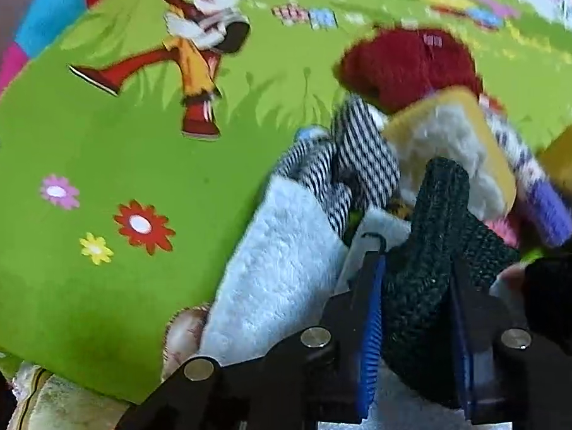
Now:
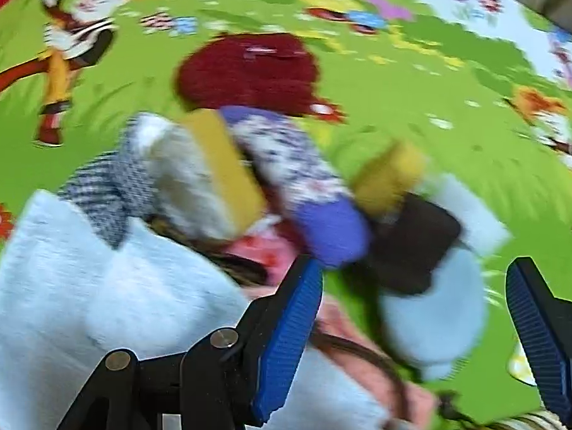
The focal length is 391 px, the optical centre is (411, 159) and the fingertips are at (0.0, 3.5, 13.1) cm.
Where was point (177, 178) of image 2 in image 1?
[451, 158]
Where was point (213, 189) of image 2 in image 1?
[485, 168]
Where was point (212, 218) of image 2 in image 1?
[484, 198]
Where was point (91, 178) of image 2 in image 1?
[316, 166]
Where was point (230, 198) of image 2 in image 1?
[498, 177]
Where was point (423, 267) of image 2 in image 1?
out of view
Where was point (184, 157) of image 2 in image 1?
[462, 135]
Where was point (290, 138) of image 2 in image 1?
[506, 122]
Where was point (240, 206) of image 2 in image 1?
[505, 185]
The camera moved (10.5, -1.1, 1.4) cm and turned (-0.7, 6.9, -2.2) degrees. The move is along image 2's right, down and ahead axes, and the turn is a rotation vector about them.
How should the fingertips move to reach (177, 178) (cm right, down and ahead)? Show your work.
Same point in image 1: (451, 158)
Lens distortion: too large to triangulate
Estimated depth ≈ 15.8 cm
Right of the camera ≈ -10.9 cm
Down from the camera ≈ 0.9 cm
From the fingertips = (right, down, depth) − fingertips = (-10.9, 0.9, 15.8) − (0.0, 3.5, 13.1) = (-10.9, -2.6, 2.7) cm
Between the fingers? no
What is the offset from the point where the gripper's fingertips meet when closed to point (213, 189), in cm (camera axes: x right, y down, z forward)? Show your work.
Same point in image 1: (485, 168)
Lens distortion: too large to triangulate
Estimated depth ≈ 16.4 cm
Right of the camera ≈ -9.1 cm
Down from the camera ≈ 1.4 cm
From the fingertips = (right, down, depth) − fingertips = (-9.1, 1.4, 16.4) − (0.0, 3.5, 13.1) = (-9.1, -2.1, 3.3) cm
Between the fingers? no
